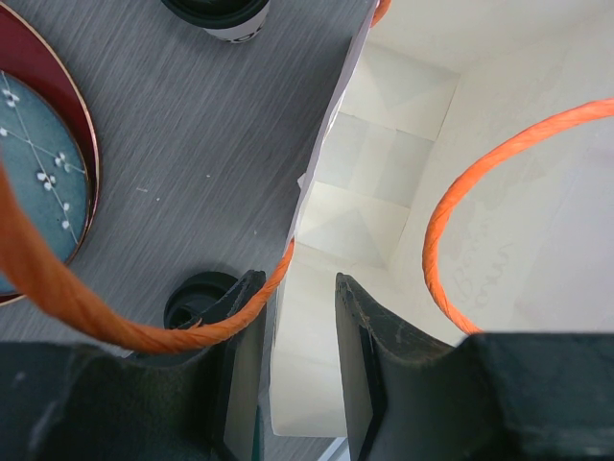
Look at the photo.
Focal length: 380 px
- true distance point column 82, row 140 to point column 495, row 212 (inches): 13.4
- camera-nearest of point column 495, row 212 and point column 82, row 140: point column 495, row 212
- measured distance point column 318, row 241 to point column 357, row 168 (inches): 3.3
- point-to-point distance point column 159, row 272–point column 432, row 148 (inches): 12.0
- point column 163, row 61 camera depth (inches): 13.6
